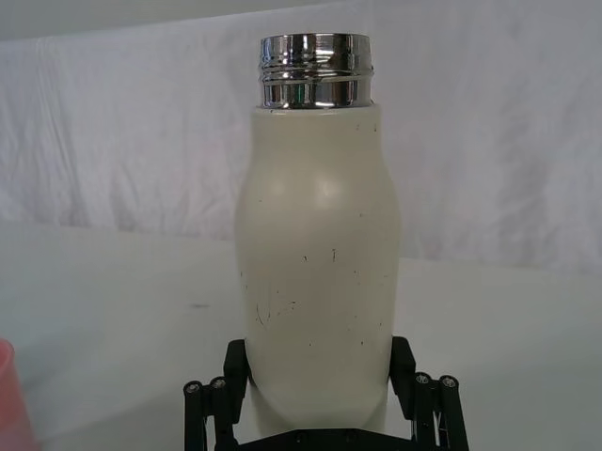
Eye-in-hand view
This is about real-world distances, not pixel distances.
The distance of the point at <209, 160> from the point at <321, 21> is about 26 centimetres.
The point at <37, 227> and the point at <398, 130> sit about 63 centimetres from each other.
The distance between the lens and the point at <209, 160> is 58 centimetres.
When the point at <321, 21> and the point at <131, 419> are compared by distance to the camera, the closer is the point at <131, 419>.
